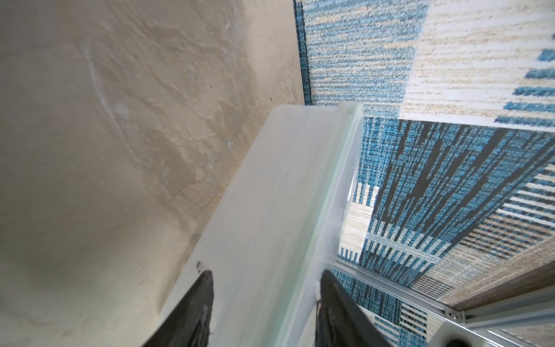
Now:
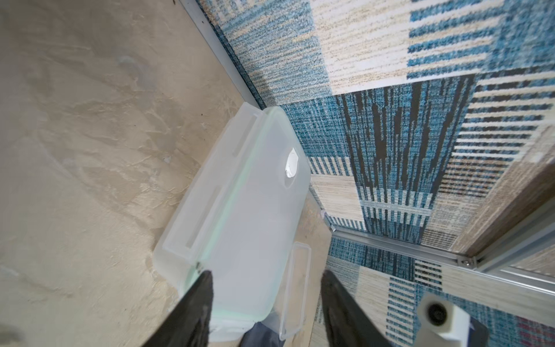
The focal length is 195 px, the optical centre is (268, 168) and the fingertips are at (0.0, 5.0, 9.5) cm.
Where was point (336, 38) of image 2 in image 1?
[438, 56]
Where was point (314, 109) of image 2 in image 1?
[368, 128]
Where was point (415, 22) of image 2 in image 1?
[541, 62]
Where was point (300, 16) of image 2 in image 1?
[409, 20]
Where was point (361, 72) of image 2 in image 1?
[445, 102]
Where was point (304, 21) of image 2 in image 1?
[410, 26]
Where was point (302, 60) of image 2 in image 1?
[383, 71]
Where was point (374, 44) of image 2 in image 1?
[478, 75]
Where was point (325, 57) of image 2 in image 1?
[411, 75]
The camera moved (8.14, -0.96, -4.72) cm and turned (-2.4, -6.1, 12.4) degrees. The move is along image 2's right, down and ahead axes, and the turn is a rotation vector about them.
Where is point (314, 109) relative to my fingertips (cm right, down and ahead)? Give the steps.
Same point in image 1: (368, 128)
Lens distortion: small
Corrected for the turn = (368, 128) rotated by (2.4, 6.1, -12.4) degrees = (384, 92)
Disparity in x = 384 − 314 = 70 px
Pixels from centre = 384 − 268 = 116 px
Depth = (focal length × move right − pixels from centre × move ahead) / disparity = (195 × 8.14 − 116 × (-4.72)) / 70 = (1587.3 − (-547.52)) / 70 = 2134.82 / 70 = 30.5 cm
Right of the camera ≈ 7.3 cm
Down from the camera ≈ -8.7 cm
From the fingertips = (right, down, depth) − fingertips = (7.3, -8.7, 30.5) − (0.0, 5.0, 9.5) = (7.3, -13.7, 21.0) cm
Between the fingers? no
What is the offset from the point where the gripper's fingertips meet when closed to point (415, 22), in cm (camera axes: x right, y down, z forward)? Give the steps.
Same point in image 1: (541, 62)
Lens distortion: small
Corrected for the turn = (541, 62) rotated by (2.4, 6.1, -12.4) degrees = (586, -40)
Disparity in x = 586 − 415 = 171 px
Pixels from centre = 586 − 268 = 318 px
Depth = (focal length × move right − pixels from centre × move ahead) / disparity = (195 × 8.14 − 318 × (-4.72)) / 171 = (1587.3 − (-1500.96)) / 171 = 3088.26 / 171 = 18.1 cm
Right of the camera ≈ 13.7 cm
Down from the camera ≈ -12.8 cm
From the fingertips = (right, down, depth) − fingertips = (13.7, -12.8, 18.1) − (0.0, 5.0, 9.5) = (13.7, -17.8, 8.6) cm
Between the fingers? no
